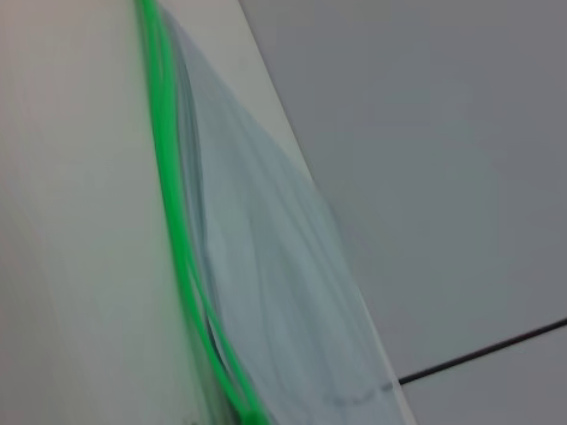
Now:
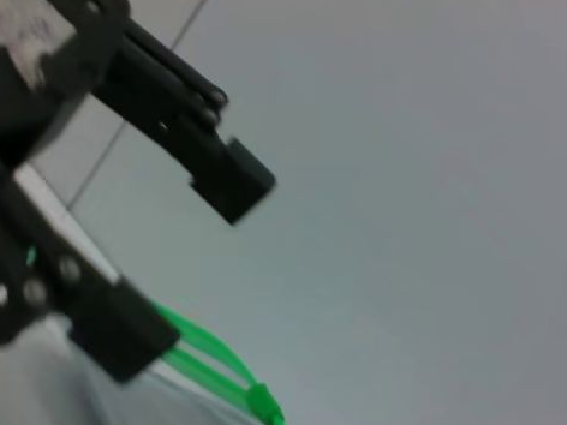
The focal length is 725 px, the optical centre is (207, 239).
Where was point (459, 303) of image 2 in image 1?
[559, 118]
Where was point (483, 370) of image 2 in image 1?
[553, 179]
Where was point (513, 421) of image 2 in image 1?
[558, 227]
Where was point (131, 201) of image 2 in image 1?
out of view
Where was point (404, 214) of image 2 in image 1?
[546, 28]
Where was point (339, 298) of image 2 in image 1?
[449, 85]
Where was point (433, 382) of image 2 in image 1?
[501, 178]
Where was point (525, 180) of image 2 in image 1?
out of view
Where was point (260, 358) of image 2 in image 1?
[346, 118]
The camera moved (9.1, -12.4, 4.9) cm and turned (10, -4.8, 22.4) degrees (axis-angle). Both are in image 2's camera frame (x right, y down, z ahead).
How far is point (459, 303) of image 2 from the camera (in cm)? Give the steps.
Match in image 1: (559, 118)
Lens distortion: small
Without the rotation = (559, 118) rotated by (-10, 4.8, -22.4) degrees = (573, 103)
Disparity in y = 103 - 303 = -200 px
Pixels from centre = 103 - 239 = -136 px
Depth = (focal length * move down - pixels from centre * move ahead) / disparity = (725 * (-12.4) - (-136) * 4.9) / (-200) = (-8990 - (-666.4)) / (-200) = -8323.6 / (-200) = 41.6 cm
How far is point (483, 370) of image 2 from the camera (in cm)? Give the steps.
Match in image 1: (553, 179)
Lens distortion: small
Without the rotation = (553, 179) rotated by (-10, 4.8, -22.4) degrees = (597, 160)
Disparity in y = 160 - 370 = -210 px
Pixels from centre = 160 - 239 = -79 px
Depth = (focal length * move down - pixels from centre * move ahead) / disparity = (725 * (-12.4) - (-79) * 4.9) / (-210) = (-8990 - (-387.1)) / (-210) = -8602.9 / (-210) = 41.0 cm
